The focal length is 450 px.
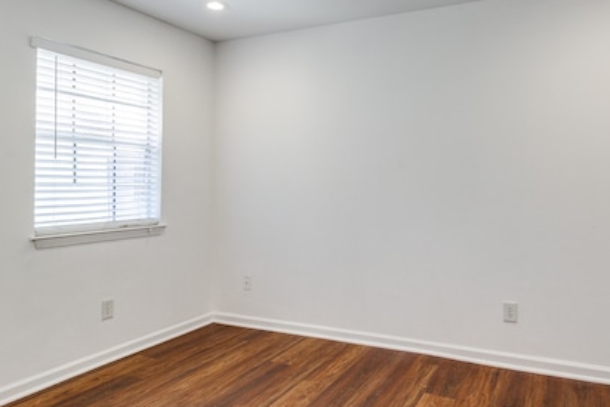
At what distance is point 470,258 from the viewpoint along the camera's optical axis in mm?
2987

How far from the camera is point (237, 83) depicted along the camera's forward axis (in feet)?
13.0

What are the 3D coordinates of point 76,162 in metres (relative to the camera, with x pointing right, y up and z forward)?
(-1.45, 0.27, 3.08)

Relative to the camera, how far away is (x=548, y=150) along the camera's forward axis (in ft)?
8.91

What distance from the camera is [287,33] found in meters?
3.70

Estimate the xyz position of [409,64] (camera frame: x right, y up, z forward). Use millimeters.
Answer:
(767, 1015, 3185)

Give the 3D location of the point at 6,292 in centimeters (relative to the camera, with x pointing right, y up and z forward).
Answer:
(-165, -50, 274)

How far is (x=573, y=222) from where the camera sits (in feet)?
8.69

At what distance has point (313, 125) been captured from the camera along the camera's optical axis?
3611mm

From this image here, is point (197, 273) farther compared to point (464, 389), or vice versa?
point (197, 273)

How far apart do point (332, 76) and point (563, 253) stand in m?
2.11

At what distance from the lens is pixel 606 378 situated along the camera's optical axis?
100 inches

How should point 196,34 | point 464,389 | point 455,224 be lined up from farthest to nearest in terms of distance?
point 196,34
point 455,224
point 464,389

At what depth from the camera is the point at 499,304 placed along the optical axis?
2891mm

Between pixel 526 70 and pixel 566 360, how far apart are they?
6.20 feet

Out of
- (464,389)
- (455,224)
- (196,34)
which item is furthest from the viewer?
(196,34)

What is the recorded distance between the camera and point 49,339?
9.61ft

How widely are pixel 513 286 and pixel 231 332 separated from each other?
227 centimetres

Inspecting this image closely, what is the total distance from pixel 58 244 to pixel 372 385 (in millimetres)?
2121

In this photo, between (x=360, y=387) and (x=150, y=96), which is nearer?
(x=360, y=387)

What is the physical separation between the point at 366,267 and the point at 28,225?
2.18m

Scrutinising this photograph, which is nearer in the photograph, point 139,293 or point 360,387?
point 360,387

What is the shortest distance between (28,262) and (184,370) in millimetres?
1132
